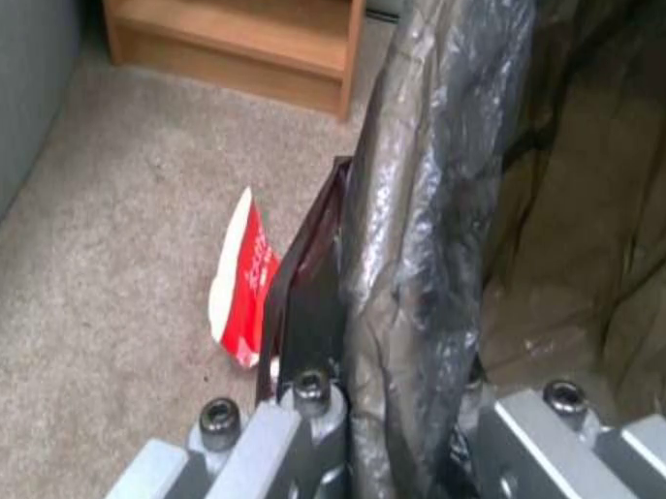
Seen from the camera, of pixel (94, 255) and pixel (54, 379) the further one is pixel (94, 255).
In this image, the depth of pixel (154, 72) is roughly 78.3 centimetres.
The distance from the camera to pixel (204, 391) is 49.4 centimetres.
The distance separating pixel (357, 87) and pixel (71, 21) is roughly 44.5 centimetres.
